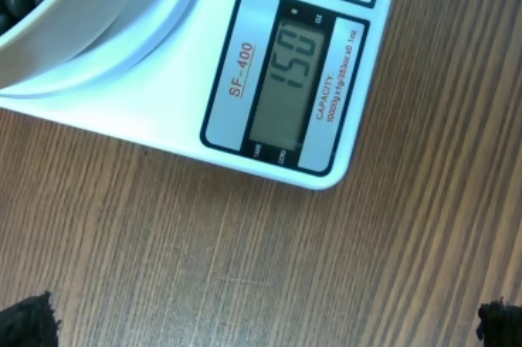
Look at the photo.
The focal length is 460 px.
From the display, which vertical direction in the image leads to the white bowl near column 75, row 13? Choose up or down.
(a) down (b) up
(b) up

When the white bowl near column 75, row 13 is moved to the small white rectangular scale near column 243, row 97, is the motion up or down in the image?
(a) down (b) up
(a) down

The display doesn't move, so does the white bowl near column 75, row 13 have to travel farther from the camera or closer to the camera to get to it?
(a) closer (b) farther
(b) farther

What depth direction, closer to the camera or farther from it, takes the small white rectangular scale near column 243, row 97 to the white bowl near column 75, row 13?
(a) farther (b) closer
(b) closer

